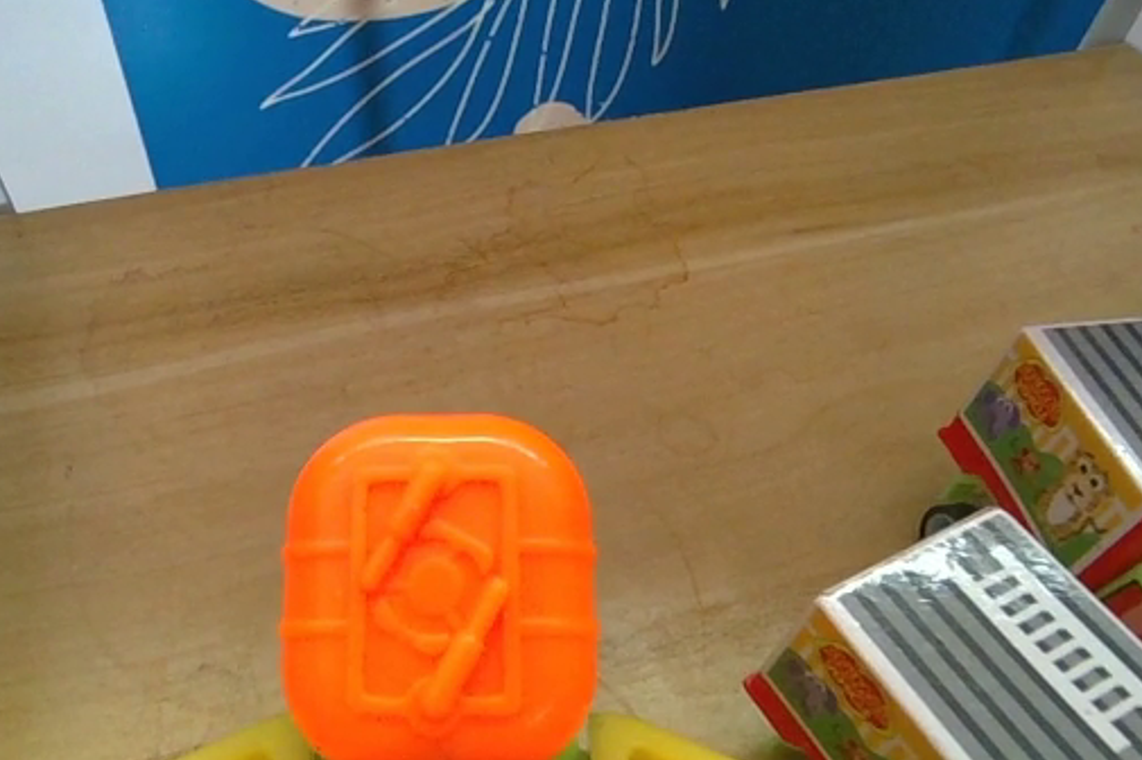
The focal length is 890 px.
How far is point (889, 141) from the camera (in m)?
0.202
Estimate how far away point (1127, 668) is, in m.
0.083
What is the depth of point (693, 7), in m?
0.368
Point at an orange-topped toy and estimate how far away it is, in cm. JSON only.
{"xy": [442, 629], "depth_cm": 6.6}
